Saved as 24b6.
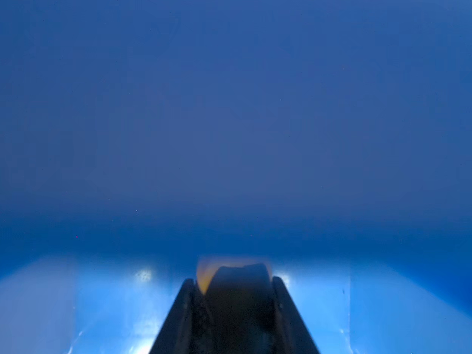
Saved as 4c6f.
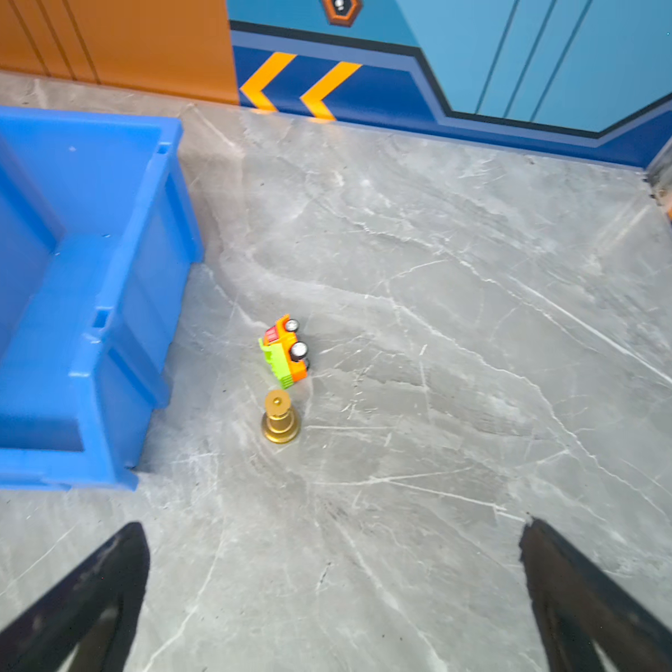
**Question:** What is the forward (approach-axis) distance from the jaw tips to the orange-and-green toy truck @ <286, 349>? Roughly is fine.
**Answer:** That'd be 20 cm.

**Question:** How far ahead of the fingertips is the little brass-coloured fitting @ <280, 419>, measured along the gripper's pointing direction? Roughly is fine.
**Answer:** The little brass-coloured fitting @ <280, 419>: 14 cm.

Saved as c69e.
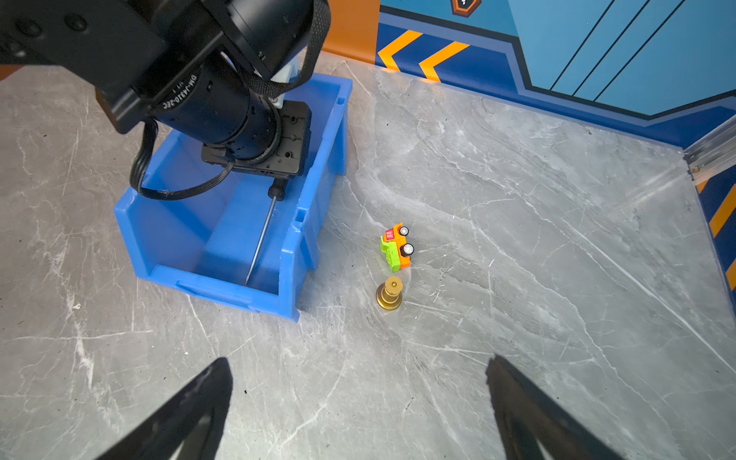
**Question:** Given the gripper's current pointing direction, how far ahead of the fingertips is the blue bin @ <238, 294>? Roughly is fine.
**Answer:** 12 cm in the pointing direction.

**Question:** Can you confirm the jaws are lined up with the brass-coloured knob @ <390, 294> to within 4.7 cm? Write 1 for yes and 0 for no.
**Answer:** 0

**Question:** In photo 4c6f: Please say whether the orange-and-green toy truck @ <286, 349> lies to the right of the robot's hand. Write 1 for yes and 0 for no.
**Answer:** 0

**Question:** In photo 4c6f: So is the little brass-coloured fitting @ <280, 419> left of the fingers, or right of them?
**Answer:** left

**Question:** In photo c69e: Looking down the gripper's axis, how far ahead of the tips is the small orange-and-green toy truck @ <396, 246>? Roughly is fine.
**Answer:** Looks like 19 cm.

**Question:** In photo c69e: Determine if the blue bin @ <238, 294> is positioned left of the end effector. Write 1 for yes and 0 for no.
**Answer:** 1

